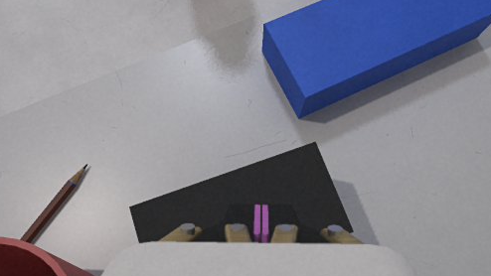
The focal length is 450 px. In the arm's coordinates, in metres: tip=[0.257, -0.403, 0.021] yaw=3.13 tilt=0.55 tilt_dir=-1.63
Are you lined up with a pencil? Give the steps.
Pencil: pixel (52, 207)
Going straight down, the gripper lands at: (257, 241)
Gap right in the image ≈ -0.134 m
Gap up in the image ≈ 0.024 m
Image right, in the arm's axes = (cos(yaw), sin(yaw)) = (cos(3.13), sin(3.13)) = (-1.000, 0.012)
Image up, in the arm's axes = (-sin(yaw), cos(yaw)) = (-0.012, -1.000)
Move = gap right * image right + gap up * image up = -0.134 * (-1.000, 0.012) + 0.024 * (-0.012, -1.000) = (0.134, -0.026) m
New position = tip + move = (0.257, -0.403) + (0.134, -0.026) = (0.391, -0.429) m
Distance to move = sqrt(0.134^2 + (-0.026)^2) = 0.136 m
Lined up (within 0.02 m)? 0.136 >= 0.02, so no
